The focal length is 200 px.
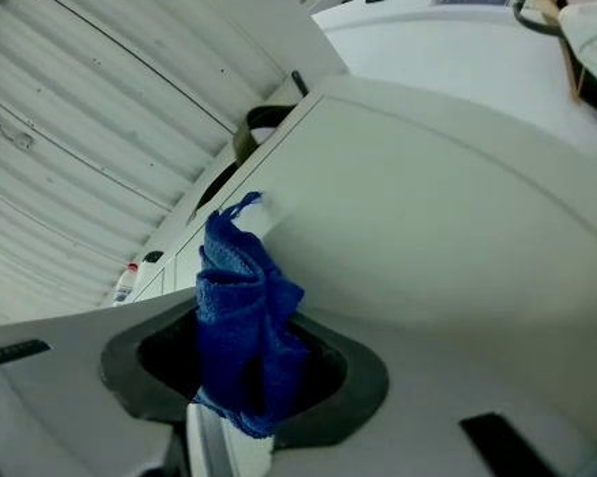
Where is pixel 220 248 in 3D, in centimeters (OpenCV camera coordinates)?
(-4.3, 0.6, 11.0)

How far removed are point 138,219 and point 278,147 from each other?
1537mm

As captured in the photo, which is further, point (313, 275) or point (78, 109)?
point (78, 109)

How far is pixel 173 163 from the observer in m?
1.09

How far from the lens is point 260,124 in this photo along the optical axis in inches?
8.81

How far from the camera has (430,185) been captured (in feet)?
0.34

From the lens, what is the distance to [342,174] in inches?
5.57

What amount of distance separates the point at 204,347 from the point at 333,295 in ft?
0.23

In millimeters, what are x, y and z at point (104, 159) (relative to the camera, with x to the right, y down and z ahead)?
(-1183, -440, 842)

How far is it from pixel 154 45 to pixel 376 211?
4.282 feet

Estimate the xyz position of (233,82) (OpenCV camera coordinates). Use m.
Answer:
(-0.343, -0.892, 0.917)

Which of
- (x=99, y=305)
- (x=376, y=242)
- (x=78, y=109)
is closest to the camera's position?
(x=376, y=242)

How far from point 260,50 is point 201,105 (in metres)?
0.48

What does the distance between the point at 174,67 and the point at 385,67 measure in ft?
3.64

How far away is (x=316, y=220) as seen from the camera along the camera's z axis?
0.464 feet

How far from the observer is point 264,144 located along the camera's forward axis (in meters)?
0.22

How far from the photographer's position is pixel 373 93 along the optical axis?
147 mm

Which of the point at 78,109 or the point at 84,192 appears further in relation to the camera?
the point at 84,192

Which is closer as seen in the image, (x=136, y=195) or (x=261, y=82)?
(x=261, y=82)

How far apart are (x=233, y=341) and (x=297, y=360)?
0.03m

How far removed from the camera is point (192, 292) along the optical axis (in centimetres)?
9.2

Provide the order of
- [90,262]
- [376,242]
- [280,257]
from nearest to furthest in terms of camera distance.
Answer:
[376,242] < [280,257] < [90,262]

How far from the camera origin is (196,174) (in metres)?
1.21
